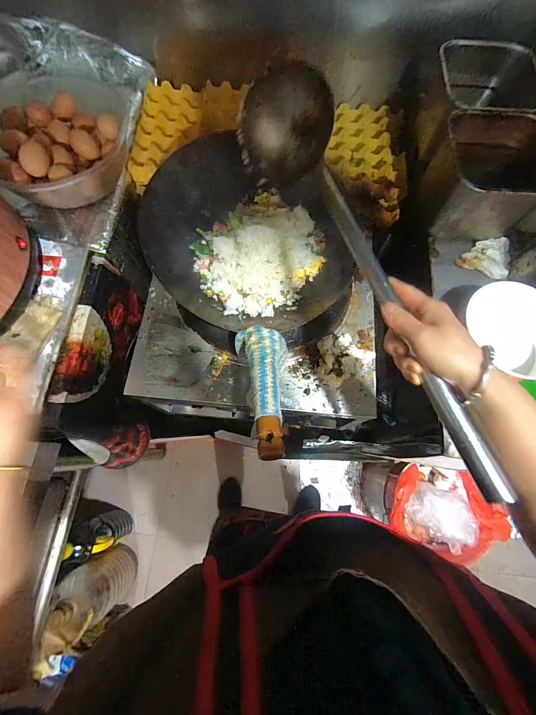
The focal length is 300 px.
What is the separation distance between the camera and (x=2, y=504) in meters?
0.265

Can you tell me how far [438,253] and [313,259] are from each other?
23.1 cm

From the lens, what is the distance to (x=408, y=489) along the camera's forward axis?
84.8 centimetres

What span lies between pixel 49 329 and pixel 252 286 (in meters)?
0.369

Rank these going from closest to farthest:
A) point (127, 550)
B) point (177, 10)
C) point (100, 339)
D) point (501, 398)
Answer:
point (501, 398)
point (100, 339)
point (177, 10)
point (127, 550)

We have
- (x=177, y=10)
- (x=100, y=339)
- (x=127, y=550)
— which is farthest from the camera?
(x=127, y=550)

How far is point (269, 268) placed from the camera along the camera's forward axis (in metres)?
0.583

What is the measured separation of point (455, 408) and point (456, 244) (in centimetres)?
40.9

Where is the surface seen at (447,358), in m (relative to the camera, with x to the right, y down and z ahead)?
(0.164, 0.001, 0.274)

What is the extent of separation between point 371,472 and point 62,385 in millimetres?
981

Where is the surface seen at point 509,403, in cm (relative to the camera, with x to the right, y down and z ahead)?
(20.6, 3.9, 25.6)

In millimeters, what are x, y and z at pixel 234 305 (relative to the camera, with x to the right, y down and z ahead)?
(-62, -98, 564)

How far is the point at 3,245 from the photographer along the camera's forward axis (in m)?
0.463

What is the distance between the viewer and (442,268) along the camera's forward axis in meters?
0.549

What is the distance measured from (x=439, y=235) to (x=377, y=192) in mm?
213

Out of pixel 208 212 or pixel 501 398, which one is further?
pixel 208 212

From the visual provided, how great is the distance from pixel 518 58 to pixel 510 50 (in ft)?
0.061

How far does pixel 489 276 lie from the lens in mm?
529

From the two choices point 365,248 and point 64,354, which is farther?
point 365,248

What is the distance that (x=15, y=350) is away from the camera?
1.604 ft

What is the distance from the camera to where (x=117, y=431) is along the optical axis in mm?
678

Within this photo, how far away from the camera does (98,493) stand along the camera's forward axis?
1.086 m

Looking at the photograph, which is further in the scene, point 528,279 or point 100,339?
point 100,339
